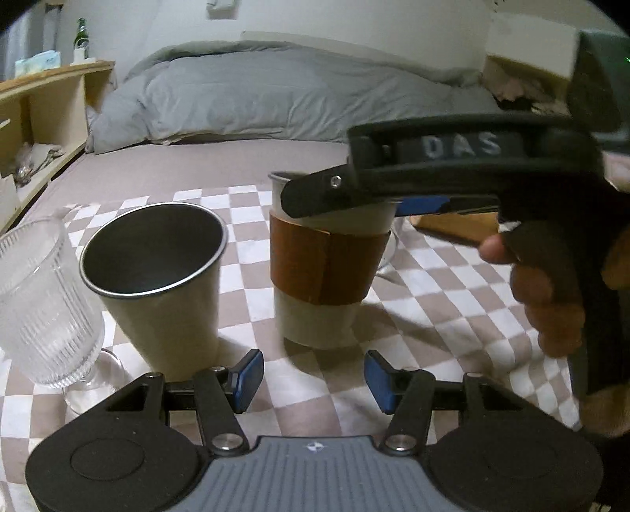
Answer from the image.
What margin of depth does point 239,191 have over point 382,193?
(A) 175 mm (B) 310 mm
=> B
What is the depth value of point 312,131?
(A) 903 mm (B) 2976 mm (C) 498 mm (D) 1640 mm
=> A
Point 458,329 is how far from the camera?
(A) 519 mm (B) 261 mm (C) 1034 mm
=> B
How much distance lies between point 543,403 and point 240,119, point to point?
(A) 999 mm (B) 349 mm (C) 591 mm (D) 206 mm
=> A
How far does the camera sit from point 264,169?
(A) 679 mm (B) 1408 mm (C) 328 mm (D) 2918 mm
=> A
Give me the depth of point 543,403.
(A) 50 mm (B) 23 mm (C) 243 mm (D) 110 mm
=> C
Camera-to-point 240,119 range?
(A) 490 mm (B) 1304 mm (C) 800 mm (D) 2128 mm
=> C
